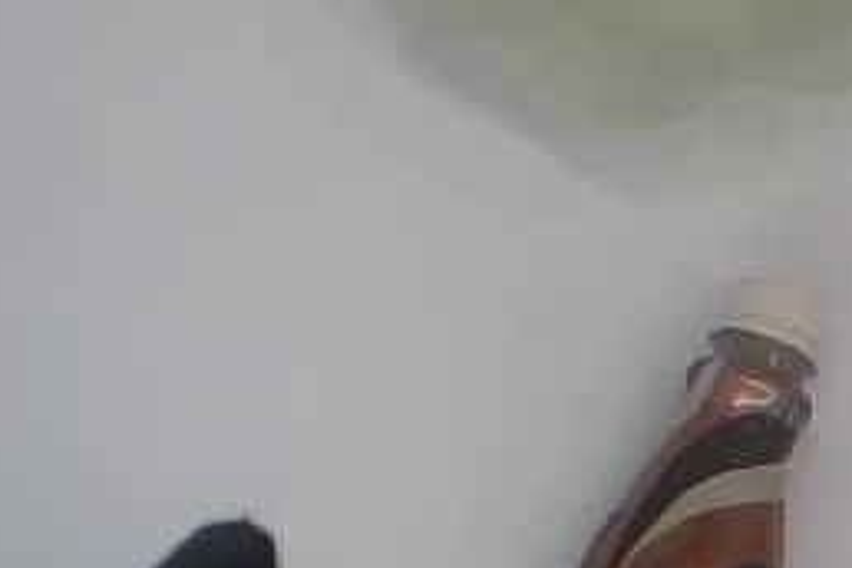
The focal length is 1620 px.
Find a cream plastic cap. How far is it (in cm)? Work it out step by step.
Pixel: (764, 308)
Opposite edges: (730, 295), (816, 327)
Span in pixels = sqrt((816 - 730)^2 + (327 - 295)^2) = 92 px
Actual span ≈ 2.6 cm
Depth = focal length * actual span / span in pixels = 1620 * 2.6 / 92 = 45.8 cm
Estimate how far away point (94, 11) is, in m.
0.523
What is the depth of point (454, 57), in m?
0.525
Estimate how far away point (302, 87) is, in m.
0.519
